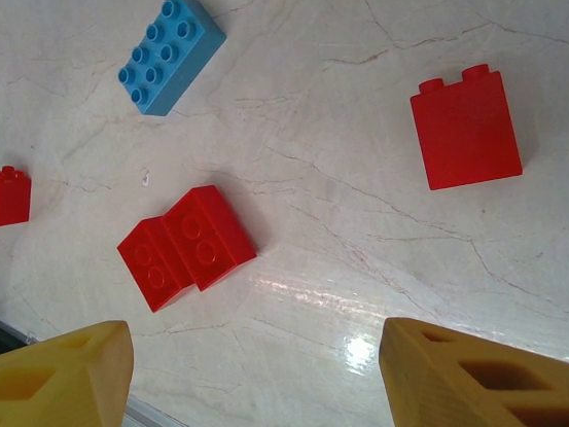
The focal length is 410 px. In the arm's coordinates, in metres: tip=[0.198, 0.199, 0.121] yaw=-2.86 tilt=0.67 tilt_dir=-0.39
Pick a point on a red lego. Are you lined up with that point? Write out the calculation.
Red lego: at (462, 118)
Where the gripper would land if lowered vertically: (381, 250)
Offset right in the image ≈ 0.034 m
Offset up in the image ≈ 0.057 m
Image right, in the arm's axes = (cos(yaw), sin(yaw)) = (cos(-2.86), sin(-2.86)) = (-0.961, -0.278)
Image up, in the arm's axes = (-sin(yaw), cos(yaw)) = (0.278, -0.961)
Move = offset right × image right + offset up × image up = 0.034 × (-0.961, -0.278) + 0.057 × (0.278, -0.961) = (-0.017, -0.064) m
Goal = tip + move = (0.198, 0.199) + (-0.017, -0.064) = (0.181, 0.135) m
Length of the move = √((-0.017)² + (-0.064)²) = 0.066 m
Lined up (within 0.02 m)? 0.066 ≥ 0.02, so no
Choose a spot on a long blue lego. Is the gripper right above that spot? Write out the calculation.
Long blue lego: at (183, 38)
Where the gripper would land if lowered vertically: (381, 250)
Offset right in the image ≈ -0.094 m
Offset up in the image ≈ 0.106 m
Image right, in the arm's axes = (cos(yaw), sin(yaw)) = (cos(-2.86), sin(-2.86)) = (-0.961, -0.278)
Image up, in the arm's axes = (-sin(yaw), cos(yaw)) = (0.278, -0.961)
Move = offset right × image right + offset up × image up = -0.094 × (-0.961, -0.278) + 0.106 × (0.278, -0.961) = (0.120, -0.076) m
Goal = tip + move = (0.198, 0.199) + (0.120, -0.076) = (0.318, 0.123) m
Length of the move = √(0.120² + (-0.076)²) = 0.142 m
Lined up (within 0.02 m)? 0.142 ≥ 0.02, so no
